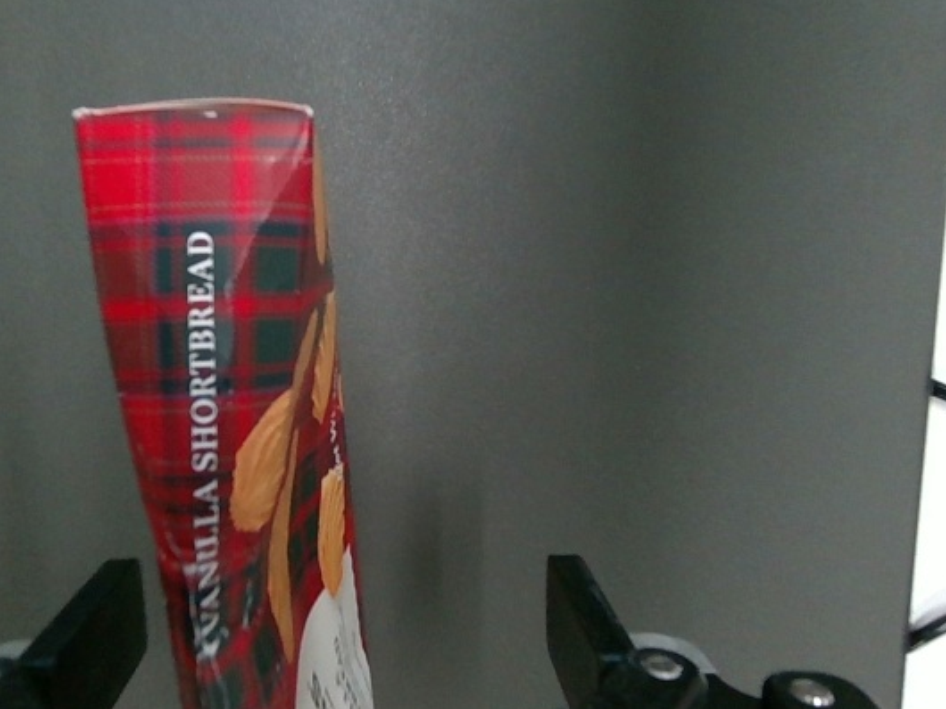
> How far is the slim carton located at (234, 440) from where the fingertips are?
5.8 centimetres
